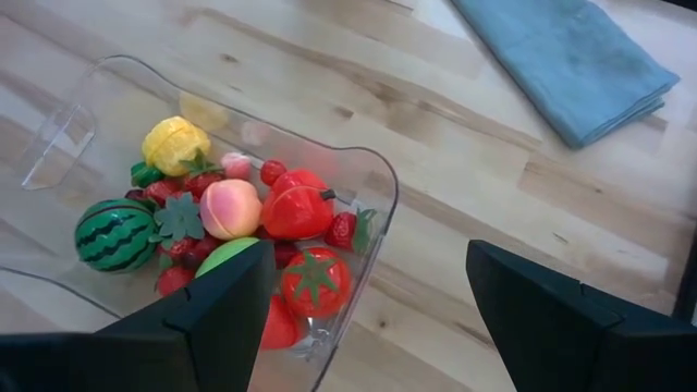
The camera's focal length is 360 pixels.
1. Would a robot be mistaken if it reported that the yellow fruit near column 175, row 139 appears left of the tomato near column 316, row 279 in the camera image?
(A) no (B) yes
A
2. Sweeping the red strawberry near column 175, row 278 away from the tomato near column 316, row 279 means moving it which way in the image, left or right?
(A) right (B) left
B
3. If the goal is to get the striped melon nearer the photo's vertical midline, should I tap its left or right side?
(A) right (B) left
B
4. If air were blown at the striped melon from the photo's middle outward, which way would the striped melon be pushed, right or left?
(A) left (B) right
A
